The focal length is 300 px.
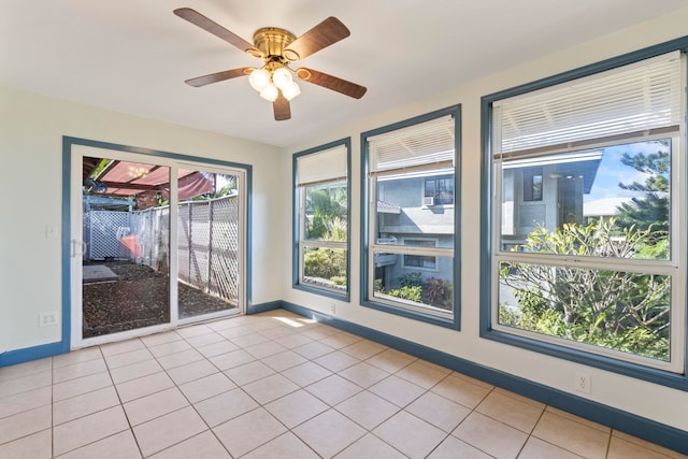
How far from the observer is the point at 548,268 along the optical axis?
2.31m

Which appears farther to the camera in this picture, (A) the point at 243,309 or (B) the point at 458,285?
(A) the point at 243,309

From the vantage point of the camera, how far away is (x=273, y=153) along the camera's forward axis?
457cm

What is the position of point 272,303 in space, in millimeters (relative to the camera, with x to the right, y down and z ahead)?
(-1073, 1113, 4566)

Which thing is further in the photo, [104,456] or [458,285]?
[458,285]

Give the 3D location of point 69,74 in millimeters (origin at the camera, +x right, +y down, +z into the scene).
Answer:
(-2209, -1245, 2447)

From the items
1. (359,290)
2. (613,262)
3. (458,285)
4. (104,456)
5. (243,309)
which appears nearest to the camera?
(104,456)

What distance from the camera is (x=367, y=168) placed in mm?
3469

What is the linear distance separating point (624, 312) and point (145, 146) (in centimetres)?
457

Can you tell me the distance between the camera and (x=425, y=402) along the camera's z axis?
7.23 ft

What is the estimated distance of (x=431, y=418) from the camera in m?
2.02

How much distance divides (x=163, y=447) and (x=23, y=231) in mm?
2465

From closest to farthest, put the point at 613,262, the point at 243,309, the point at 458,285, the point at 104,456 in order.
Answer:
the point at 104,456 < the point at 613,262 < the point at 458,285 < the point at 243,309

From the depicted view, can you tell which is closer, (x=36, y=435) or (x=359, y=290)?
(x=36, y=435)

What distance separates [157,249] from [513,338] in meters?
3.85

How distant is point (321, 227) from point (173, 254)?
1.86 meters

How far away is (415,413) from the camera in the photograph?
2074 mm

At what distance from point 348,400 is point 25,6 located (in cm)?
313

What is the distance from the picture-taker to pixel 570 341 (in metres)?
2.19

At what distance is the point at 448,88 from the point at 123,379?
12.1ft

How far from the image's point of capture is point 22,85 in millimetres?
2633

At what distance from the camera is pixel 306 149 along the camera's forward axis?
422cm

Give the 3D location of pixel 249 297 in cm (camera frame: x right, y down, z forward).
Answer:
(-133, 96, 432)
